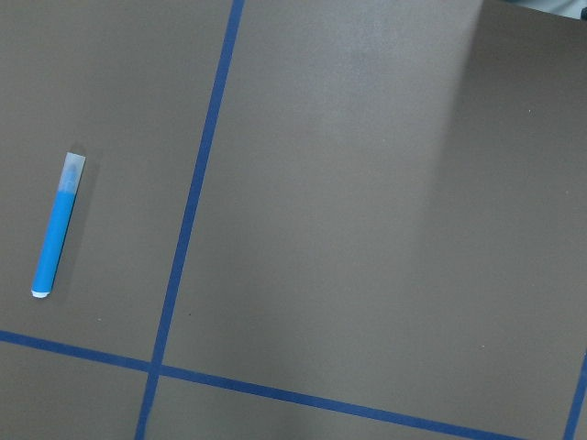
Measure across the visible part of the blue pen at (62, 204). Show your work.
Actual size ≈ 13.4 cm
Endpoints: (38, 298), (76, 154)
Size in pixels = sqrt((76 - 38)^2 + (298 - 154)^2) = 149 px
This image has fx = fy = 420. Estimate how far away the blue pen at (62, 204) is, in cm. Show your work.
Distance = focal length * actual size / size in pixels = 420 * 13.4 / 149 = 37.8 cm
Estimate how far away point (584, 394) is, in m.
0.40
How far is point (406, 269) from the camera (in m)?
0.40
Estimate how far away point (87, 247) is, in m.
0.39
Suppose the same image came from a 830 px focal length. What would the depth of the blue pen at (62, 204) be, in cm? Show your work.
Distance = focal length * actual size / size in pixels = 830 * 13.4 / 149 = 74.6 cm
